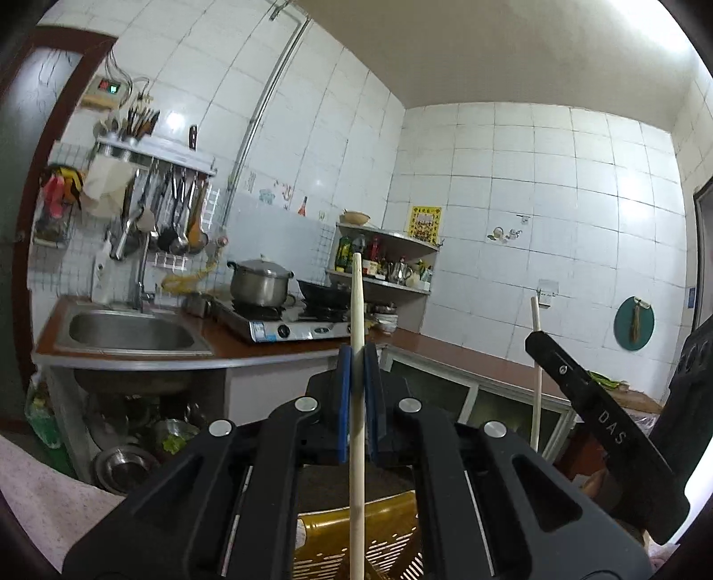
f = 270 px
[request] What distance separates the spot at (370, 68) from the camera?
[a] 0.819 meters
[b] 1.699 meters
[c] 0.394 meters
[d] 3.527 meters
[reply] [b]
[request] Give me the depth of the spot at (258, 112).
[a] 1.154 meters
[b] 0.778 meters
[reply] [a]
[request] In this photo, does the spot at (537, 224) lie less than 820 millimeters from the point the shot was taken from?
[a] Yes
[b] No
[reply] [b]
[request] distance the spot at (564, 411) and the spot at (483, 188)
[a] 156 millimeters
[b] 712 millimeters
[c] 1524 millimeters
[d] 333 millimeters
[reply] [c]
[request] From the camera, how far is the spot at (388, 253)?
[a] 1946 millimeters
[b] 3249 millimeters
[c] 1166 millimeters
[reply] [a]
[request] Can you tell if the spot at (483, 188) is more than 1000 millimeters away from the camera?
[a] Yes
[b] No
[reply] [a]
